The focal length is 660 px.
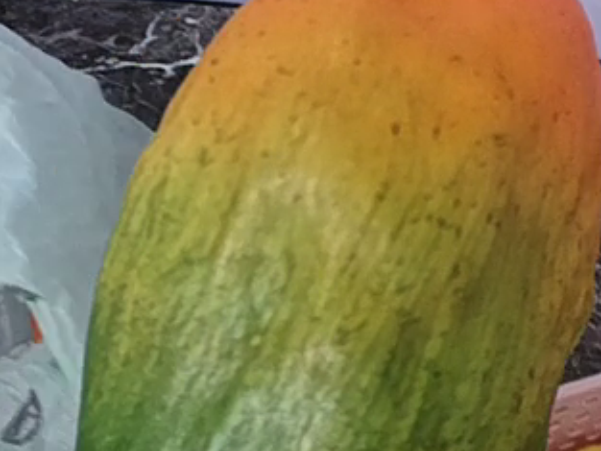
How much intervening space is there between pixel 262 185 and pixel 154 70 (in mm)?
533

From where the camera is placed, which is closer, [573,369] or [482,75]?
[482,75]

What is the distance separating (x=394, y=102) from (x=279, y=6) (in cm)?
1.7

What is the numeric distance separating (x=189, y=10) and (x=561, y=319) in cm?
60.7

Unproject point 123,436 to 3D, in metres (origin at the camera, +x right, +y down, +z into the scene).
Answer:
(-0.015, 0.019, 0.055)

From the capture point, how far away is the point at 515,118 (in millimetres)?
57

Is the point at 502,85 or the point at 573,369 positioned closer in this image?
the point at 502,85

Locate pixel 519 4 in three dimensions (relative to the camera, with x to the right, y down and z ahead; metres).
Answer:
(0.023, -0.022, 0.062)

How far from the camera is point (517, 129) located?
2.22 inches

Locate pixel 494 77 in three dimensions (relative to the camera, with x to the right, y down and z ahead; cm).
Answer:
(1.8, -1.3, 5.7)

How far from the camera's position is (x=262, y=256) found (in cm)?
5.2

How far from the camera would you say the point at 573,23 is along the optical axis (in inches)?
2.63

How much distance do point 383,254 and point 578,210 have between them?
2.4cm

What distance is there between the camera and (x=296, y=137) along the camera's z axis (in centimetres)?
5.3

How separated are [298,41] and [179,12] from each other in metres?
0.60

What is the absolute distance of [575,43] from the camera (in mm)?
65

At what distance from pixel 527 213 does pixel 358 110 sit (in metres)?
0.02

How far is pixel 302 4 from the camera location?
0.06 metres

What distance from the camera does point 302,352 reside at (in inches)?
1.99

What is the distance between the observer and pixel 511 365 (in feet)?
0.18
